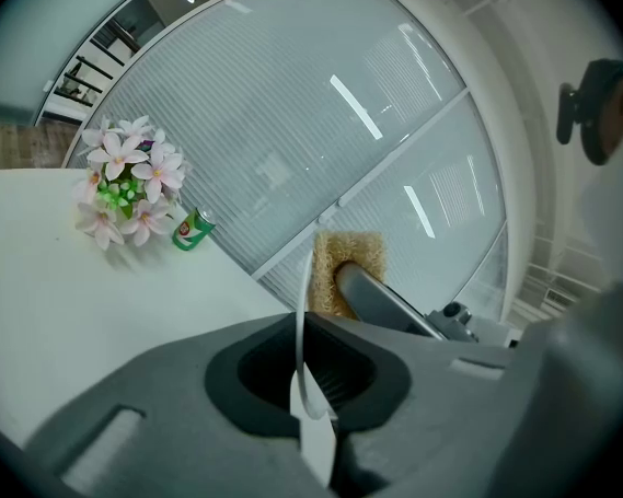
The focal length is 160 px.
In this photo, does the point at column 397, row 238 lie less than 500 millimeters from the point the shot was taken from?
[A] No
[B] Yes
[A] No
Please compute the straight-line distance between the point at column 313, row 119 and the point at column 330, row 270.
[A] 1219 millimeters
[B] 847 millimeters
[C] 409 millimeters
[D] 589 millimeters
[D] 589 millimeters
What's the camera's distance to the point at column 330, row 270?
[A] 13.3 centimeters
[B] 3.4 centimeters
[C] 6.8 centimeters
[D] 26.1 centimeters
[A] 13.3 centimeters
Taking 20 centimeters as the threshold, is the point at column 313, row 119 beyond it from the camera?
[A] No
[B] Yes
[B] Yes
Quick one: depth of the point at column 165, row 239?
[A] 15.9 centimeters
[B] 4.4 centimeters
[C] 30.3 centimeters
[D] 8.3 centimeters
[C] 30.3 centimeters
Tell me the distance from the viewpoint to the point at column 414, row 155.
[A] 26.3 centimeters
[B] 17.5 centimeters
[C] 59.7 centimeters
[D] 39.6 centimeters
[C] 59.7 centimeters
